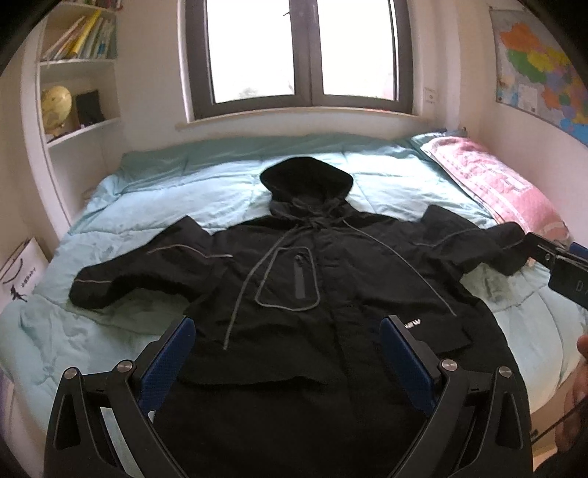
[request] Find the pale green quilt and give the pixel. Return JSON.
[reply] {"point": [220, 183]}
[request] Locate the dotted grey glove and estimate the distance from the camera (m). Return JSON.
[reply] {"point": null, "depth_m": null}
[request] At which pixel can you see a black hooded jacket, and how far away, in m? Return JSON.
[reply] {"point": [294, 294], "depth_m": 0.399}
